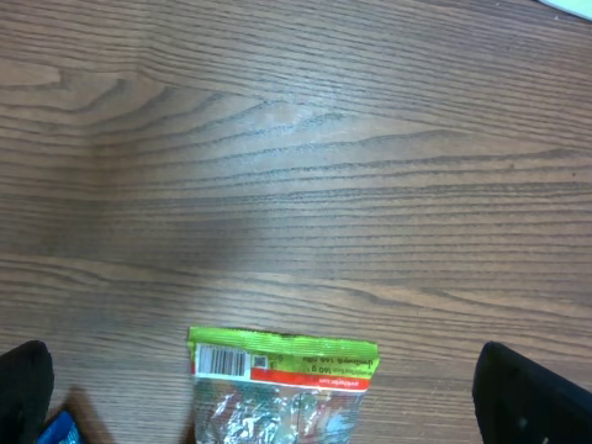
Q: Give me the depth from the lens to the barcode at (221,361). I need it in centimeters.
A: 29.5
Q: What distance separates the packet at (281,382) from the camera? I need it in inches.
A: 12.0
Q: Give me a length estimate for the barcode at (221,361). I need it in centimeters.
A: 3.9
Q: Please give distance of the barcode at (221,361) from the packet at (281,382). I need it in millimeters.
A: 50
